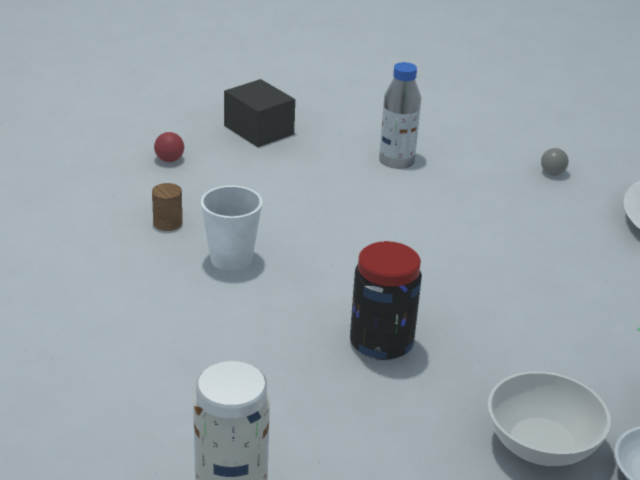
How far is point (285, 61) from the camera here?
178.0cm

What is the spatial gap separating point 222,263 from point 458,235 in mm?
297

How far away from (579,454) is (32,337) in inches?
22.32

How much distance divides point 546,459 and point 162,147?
0.689 meters

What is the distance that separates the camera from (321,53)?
1812 millimetres

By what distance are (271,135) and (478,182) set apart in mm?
290

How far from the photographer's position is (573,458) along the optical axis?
3.357 ft

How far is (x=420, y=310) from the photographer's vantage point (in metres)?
1.254

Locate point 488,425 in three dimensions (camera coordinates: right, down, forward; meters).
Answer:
(0.164, 0.181, 1.103)

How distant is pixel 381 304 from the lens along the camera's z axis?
1.133m

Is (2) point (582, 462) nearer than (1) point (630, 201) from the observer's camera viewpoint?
Yes

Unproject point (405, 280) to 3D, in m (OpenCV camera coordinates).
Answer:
(0.085, 0.040, 1.123)

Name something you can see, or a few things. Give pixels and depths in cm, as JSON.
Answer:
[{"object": "cup", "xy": [231, 231], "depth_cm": 126.0}, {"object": "jar", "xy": [385, 300], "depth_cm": 112.9}]

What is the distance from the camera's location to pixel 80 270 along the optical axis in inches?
50.69

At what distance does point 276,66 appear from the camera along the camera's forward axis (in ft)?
5.786

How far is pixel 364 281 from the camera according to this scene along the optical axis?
1.135 meters

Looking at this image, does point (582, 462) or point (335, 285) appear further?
point (335, 285)

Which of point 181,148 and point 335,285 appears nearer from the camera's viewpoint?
point 335,285
